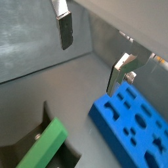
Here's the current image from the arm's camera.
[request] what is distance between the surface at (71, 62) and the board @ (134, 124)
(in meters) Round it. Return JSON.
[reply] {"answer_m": 0.32}
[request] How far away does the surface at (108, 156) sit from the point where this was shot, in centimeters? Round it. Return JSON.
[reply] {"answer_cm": 29}
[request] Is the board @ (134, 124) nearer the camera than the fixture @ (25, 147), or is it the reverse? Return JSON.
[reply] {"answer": "fixture"}
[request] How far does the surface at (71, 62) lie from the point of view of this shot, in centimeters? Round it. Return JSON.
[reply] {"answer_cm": 49}
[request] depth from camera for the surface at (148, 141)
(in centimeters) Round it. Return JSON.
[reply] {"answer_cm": 30}
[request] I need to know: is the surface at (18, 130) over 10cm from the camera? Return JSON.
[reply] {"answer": true}
